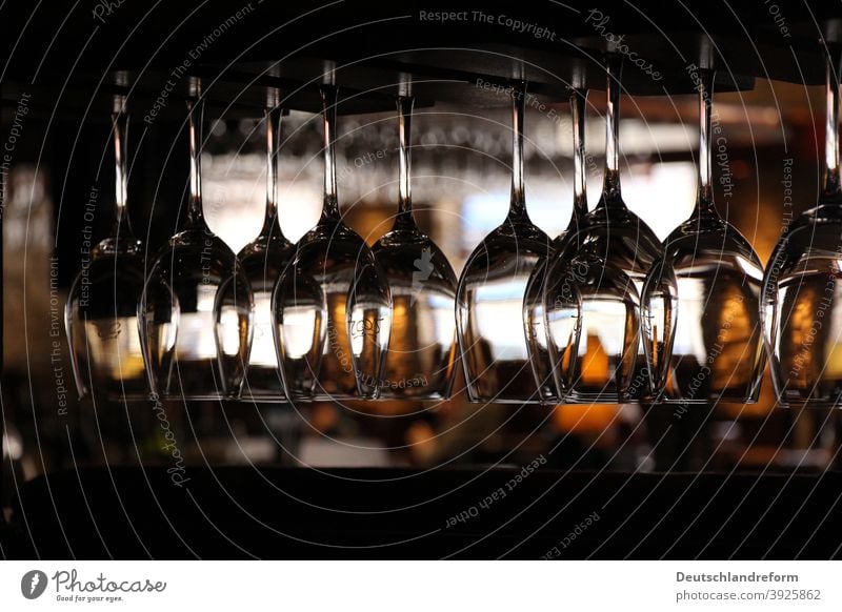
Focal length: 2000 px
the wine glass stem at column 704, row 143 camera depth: 120 cm
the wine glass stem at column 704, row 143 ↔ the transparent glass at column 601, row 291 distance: 12 cm
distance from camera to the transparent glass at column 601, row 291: 116 cm
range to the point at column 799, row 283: 111 cm
